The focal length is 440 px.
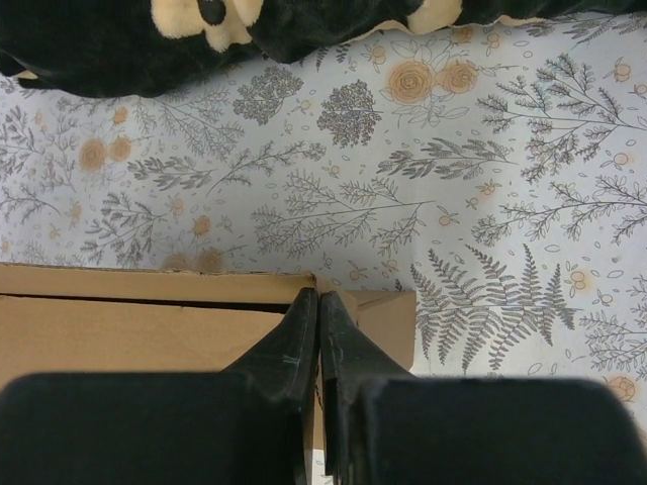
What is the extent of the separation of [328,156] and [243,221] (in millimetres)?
103

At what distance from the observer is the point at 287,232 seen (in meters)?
0.405

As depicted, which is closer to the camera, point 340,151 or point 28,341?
point 28,341

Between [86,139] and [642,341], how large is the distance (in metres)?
0.568

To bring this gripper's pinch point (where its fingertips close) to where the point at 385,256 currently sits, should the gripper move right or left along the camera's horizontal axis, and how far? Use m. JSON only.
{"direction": "right", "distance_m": 0.054}

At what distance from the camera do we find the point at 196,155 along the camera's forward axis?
0.449 m

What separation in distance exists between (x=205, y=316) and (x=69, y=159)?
1.327 feet

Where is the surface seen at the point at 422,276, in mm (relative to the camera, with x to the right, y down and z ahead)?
(81, 28, 362)

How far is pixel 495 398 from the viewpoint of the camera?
3.3cm

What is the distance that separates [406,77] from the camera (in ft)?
1.267

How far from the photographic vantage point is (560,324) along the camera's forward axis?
32.5 centimetres

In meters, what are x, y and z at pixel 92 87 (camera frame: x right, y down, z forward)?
(-0.230, -0.154, 0.432)

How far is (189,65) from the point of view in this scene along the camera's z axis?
1.205 feet

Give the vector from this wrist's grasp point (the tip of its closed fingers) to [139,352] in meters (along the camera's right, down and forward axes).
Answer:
(-0.094, 0.036, 0.074)

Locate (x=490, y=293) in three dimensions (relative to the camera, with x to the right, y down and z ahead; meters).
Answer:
(0.131, 0.040, 0.343)

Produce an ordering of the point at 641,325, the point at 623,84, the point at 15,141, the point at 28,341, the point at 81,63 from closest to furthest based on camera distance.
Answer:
the point at 28,341, the point at 641,325, the point at 623,84, the point at 81,63, the point at 15,141

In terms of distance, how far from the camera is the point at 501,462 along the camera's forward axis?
30 millimetres

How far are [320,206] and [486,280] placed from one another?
0.508 feet

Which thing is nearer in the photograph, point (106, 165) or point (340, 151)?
point (340, 151)

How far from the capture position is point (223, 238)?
426mm

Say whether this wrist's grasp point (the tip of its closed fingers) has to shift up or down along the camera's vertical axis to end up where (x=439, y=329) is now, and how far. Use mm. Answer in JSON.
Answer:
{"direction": "down", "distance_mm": 51}

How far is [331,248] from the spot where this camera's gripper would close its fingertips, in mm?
241

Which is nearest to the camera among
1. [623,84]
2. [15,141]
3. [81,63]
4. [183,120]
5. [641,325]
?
[641,325]

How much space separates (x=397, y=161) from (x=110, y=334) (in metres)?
0.261

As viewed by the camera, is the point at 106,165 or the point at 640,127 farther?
the point at 106,165

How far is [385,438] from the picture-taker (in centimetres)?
3.2

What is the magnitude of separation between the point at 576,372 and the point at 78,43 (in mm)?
473
